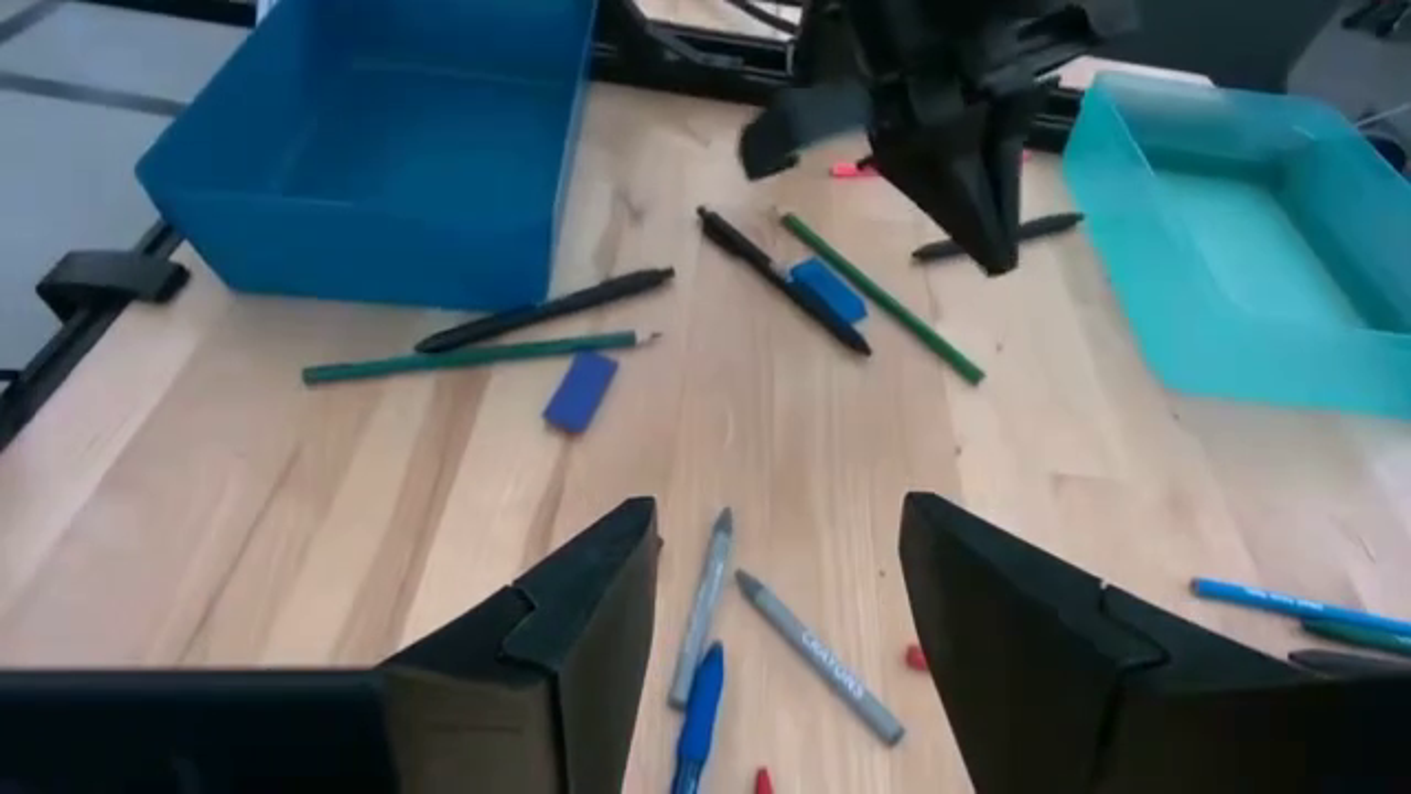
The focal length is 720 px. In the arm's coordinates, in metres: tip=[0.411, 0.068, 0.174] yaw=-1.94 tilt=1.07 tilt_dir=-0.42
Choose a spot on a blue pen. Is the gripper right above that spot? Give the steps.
Blue pen: at (699, 704)
Where the gripper would land: (687, 793)
Error right in the image ≈ 0.003 m
Error up in the image ≈ 0.028 m
Image right, in the arm's axes = (cos(yaw), sin(yaw)) = (cos(-1.94), sin(-1.94)) = (-0.361, -0.933)
Image up, in the arm's axes = (-sin(yaw), cos(yaw)) = (0.933, -0.361)
Move = error right × image right + error up × image up = 0.003 × (-0.361, -0.933) + 0.028 × (0.933, -0.361) = (0.025, -0.013) m
New position = tip + move = (0.411, 0.068) + (0.025, -0.013) = (0.436, 0.055) m
Distance to move = √(0.025² + (-0.013)²) = 0.028 m
Lined up (within 0.02 m)? 0.028 ≥ 0.02, so no
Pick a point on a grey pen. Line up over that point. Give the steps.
Grey pen: at (816, 653)
Where the gripper would land: (687, 793)
Error right in the image ≈ 0.050 m
Error up in the image ≈ 0.051 m
Image right, in the arm's axes = (cos(yaw), sin(yaw)) = (cos(-1.94), sin(-1.94)) = (-0.361, -0.933)
Image up, in the arm's axes = (-sin(yaw), cos(yaw)) = (0.933, -0.361)
Move = error right × image right + error up × image up = 0.050 × (-0.361, -0.933) + 0.051 × (0.933, -0.361) = (0.030, -0.065) m
New position = tip + move = (0.411, 0.068) + (0.030, -0.065) = (0.441, 0.003) m
Distance to move = √(0.030² + (-0.065)²) = 0.072 m
Lined up before moving (within 0.02 m)? 0.072 ≥ 0.02, so no
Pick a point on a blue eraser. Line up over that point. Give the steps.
Blue eraser: at (578, 391)
Where the gripper would land: (687, 793)
Error right in the image ≈ -0.058 m
Error up in the image ≈ 0.170 m
Image right, in the arm's axes = (cos(yaw), sin(yaw)) = (cos(-1.94), sin(-1.94)) = (-0.361, -0.933)
Image up, in the arm's axes = (-sin(yaw), cos(yaw)) = (0.933, -0.361)
Move = error right × image right + error up × image up = -0.058 × (-0.361, -0.933) + 0.170 × (0.933, -0.361) = (0.180, -0.007) m
New position = tip + move = (0.411, 0.068) + (0.180, -0.007) = (0.591, 0.061) m
Distance to move = √(0.180² + (-0.007)²) = 0.180 m
Lined up before moving (within 0.02 m)? 0.180 ≥ 0.02, so no
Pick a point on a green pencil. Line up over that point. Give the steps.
Green pencil: at (475, 358)
Where the gripper would land: (687, 793)
Error right in the image ≈ -0.112 m
Error up in the image ≈ 0.188 m
Image right, in the arm's axes = (cos(yaw), sin(yaw)) = (cos(-1.94), sin(-1.94)) = (-0.361, -0.933)
Image up, in the arm's axes = (-sin(yaw), cos(yaw)) = (0.933, -0.361)
Move = error right × image right + error up × image up = -0.112 × (-0.361, -0.933) + 0.188 × (0.933, -0.361) = (0.216, 0.037) m
New position = tip + move = (0.411, 0.068) + (0.216, 0.037) = (0.627, 0.105) m
Distance to move = √(0.216² + 0.037²) = 0.219 m
Lined up before moving (within 0.02 m)? 0.219 ≥ 0.02, so no
